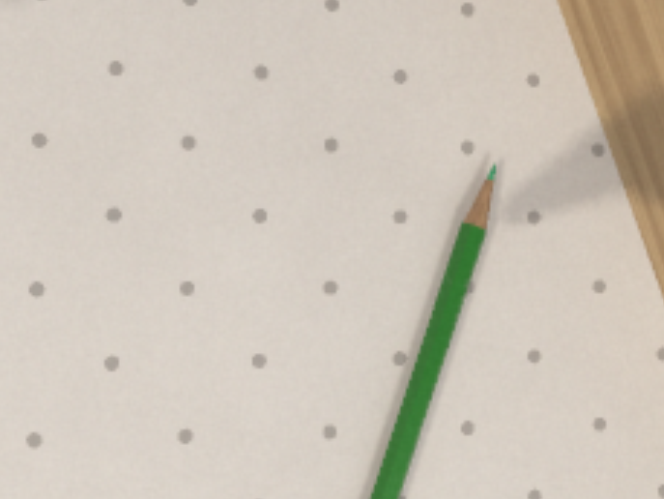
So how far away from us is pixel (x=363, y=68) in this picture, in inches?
approximately 9.1 in
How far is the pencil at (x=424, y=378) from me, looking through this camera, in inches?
approximately 9.1 in
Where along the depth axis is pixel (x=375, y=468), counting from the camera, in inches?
approximately 9.4 in
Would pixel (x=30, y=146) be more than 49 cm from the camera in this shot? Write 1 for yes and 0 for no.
0
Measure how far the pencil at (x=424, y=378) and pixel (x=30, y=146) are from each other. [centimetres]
approximately 11.8 cm
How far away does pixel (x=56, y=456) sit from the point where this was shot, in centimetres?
approximately 22.1 cm
